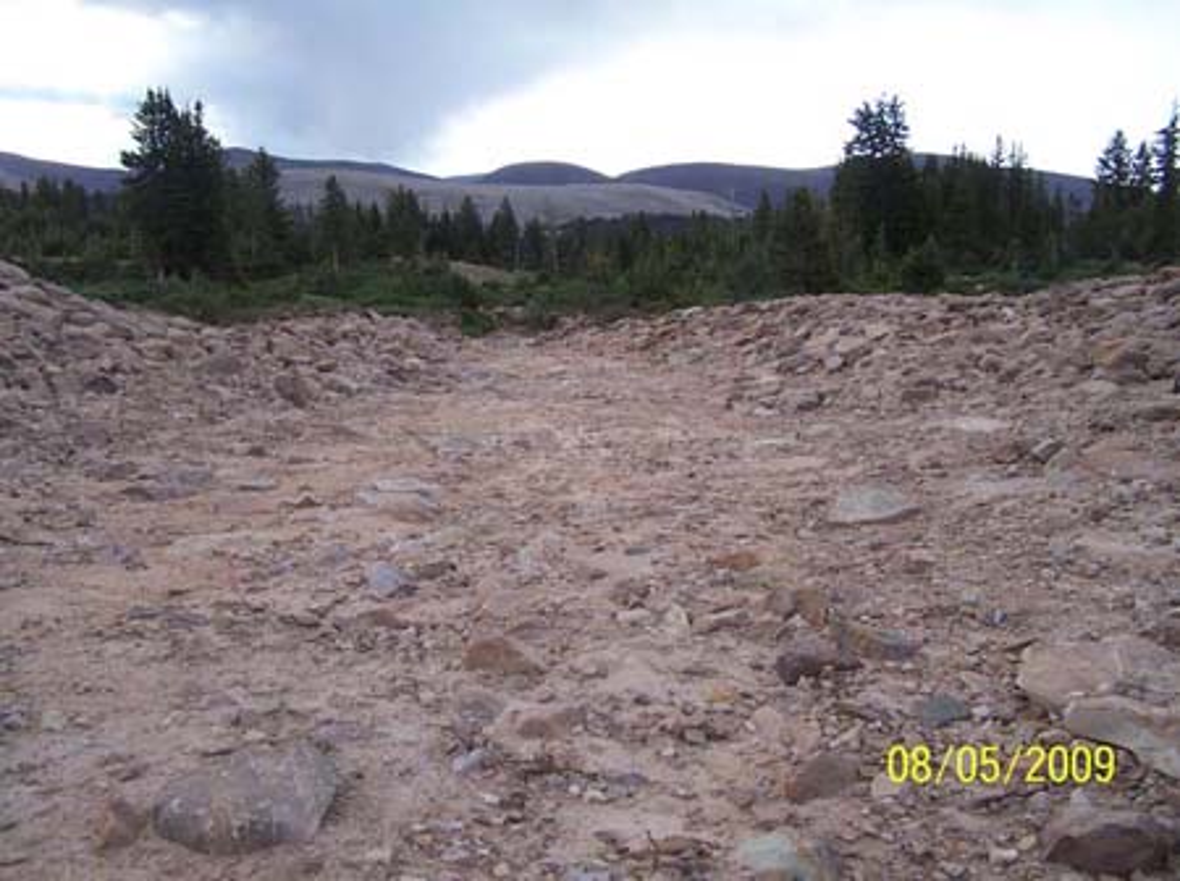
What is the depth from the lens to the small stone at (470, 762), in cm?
274.0
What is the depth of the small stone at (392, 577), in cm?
416.4
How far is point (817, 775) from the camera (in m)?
2.586
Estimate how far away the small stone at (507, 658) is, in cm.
337.3
